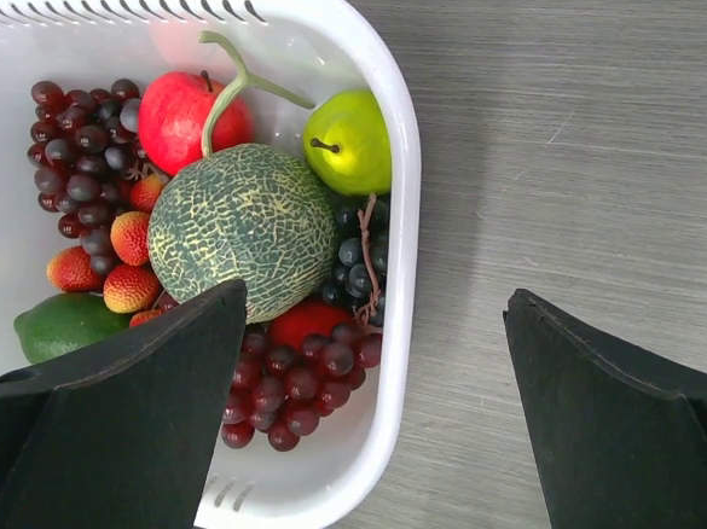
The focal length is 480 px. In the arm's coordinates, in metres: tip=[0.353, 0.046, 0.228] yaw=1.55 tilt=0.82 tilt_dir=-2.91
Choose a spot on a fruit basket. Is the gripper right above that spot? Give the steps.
Fruit basket: pixel (86, 28)
Spot straight below the gripper: (418, 264)
Gap right in the picture ≈ -0.202 m
Gap up in the picture ≈ 0.130 m
Picture right, in the arm's axes = (cos(yaw), sin(yaw)) = (cos(1.55), sin(1.55)) = (0.021, 1.000)
Picture up, in the arm's axes = (-sin(yaw), cos(yaw)) = (-1.000, 0.021)
Move = gap right * picture right + gap up * picture up = -0.202 * (0.021, 1.000) + 0.130 * (-1.000, 0.021) = (-0.134, -0.199) m
New position = tip + move = (0.353, 0.046) + (-0.134, -0.199) = (0.219, -0.153) m
Length of the move = sqrt((-0.134)^2 + (-0.199)^2) = 0.240 m
Lined up (within 0.02 m)? 0.240 >= 0.02, so no
